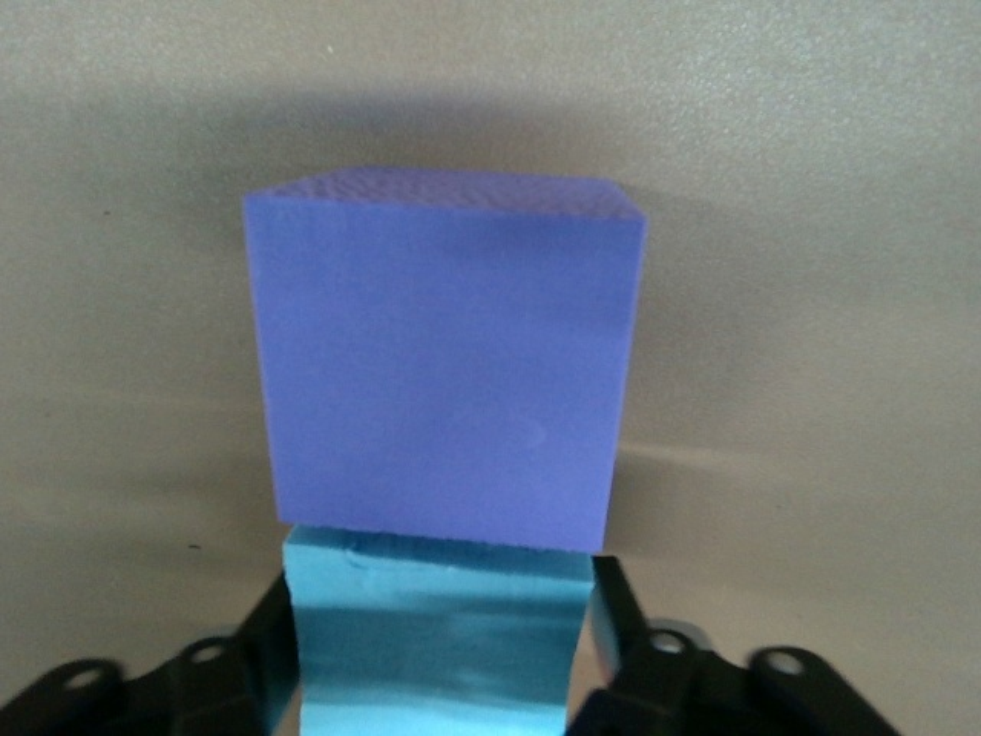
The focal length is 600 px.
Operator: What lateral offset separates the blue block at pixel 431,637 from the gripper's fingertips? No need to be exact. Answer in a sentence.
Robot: For the fingers to line up with the blue block at pixel 431,637, the hand should shift 3 millimetres to the left.
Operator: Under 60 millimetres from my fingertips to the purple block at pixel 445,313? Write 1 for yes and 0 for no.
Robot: 0
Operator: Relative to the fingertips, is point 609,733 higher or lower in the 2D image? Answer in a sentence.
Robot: Point 609,733 is lower in the 2D image.
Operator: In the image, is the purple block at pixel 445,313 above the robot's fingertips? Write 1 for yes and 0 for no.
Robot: 1.
